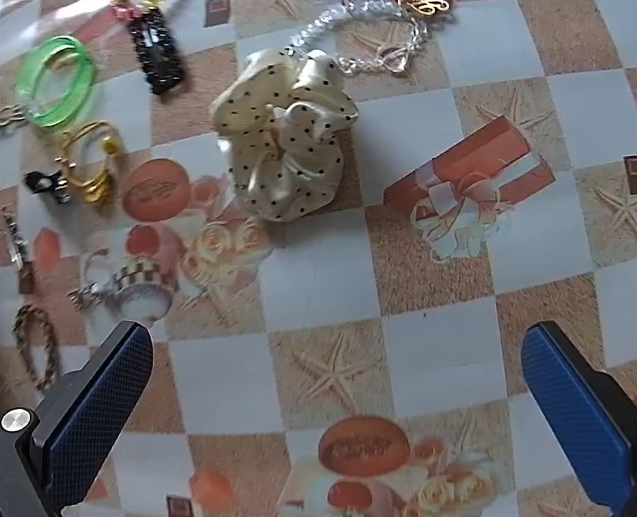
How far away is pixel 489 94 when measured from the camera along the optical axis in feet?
0.790

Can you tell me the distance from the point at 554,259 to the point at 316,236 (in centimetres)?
14.1

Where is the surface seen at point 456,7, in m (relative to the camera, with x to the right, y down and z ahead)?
(0.092, -0.165, 0.245)

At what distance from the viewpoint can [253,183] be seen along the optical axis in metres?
0.239

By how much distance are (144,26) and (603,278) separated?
1.181ft

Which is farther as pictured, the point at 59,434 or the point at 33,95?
the point at 33,95

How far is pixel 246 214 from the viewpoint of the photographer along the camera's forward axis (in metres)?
0.259

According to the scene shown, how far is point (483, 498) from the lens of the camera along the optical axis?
0.743 ft

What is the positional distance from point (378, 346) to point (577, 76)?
215 millimetres

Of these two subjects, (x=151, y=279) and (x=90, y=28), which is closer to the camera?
(x=151, y=279)

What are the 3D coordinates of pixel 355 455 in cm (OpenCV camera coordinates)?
(2.1, 11.8, 24.1)

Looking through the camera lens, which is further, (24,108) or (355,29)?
(24,108)

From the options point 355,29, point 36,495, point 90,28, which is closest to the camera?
point 36,495

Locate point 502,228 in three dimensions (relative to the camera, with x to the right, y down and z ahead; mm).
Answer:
(106, -15, 237)

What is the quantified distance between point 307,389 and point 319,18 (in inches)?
9.24

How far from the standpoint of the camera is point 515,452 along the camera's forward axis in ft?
0.743

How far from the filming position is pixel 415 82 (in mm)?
248

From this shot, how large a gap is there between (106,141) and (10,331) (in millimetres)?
175

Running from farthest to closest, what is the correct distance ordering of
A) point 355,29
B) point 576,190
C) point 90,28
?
point 90,28 > point 355,29 > point 576,190

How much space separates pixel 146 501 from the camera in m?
0.257

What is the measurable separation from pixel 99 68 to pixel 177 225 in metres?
0.147

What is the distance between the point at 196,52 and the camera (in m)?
0.270

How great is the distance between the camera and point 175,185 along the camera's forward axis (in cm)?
26.7
